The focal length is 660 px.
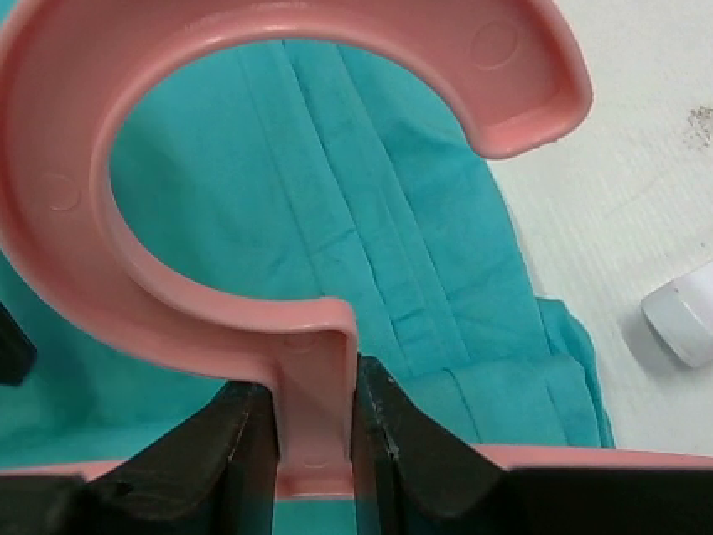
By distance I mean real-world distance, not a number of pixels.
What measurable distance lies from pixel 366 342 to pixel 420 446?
152 millimetres

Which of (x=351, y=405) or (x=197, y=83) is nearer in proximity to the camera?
(x=351, y=405)

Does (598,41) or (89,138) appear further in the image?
(598,41)

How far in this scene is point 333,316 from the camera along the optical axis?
0.116 meters

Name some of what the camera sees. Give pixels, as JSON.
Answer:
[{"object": "hanger", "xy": [52, 128]}]

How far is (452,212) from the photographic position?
25.1cm

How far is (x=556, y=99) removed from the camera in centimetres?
8.7

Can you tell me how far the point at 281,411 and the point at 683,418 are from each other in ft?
0.618

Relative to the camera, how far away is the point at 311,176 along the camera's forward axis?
258 mm

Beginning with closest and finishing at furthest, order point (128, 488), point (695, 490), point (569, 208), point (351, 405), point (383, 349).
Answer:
point (695, 490) → point (128, 488) → point (351, 405) → point (383, 349) → point (569, 208)

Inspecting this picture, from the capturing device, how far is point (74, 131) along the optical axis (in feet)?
0.270

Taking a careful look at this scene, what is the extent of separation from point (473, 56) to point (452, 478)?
5.2cm

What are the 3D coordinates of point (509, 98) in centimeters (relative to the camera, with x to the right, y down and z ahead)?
(2.0, -2.2, 8.8)

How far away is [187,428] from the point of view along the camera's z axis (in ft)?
0.316

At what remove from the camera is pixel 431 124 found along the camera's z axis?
0.867 feet

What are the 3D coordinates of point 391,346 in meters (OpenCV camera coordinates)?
(0.013, 0.029, 0.241)

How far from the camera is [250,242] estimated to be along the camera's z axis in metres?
0.255

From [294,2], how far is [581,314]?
216mm
